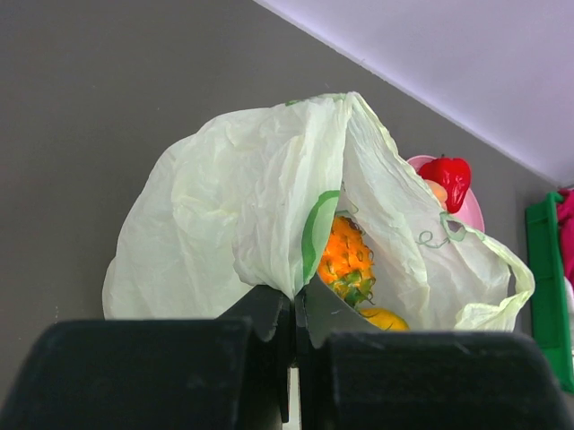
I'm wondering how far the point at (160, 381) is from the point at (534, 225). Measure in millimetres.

Best guess: 833 mm.

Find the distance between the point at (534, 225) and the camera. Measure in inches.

Approximately 27.4 in.

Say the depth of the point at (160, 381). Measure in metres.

Around 0.031 m.

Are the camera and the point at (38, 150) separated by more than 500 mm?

No.

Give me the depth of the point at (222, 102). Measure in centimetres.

About 47.3 cm from the camera.

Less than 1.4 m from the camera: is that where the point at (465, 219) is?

Yes.

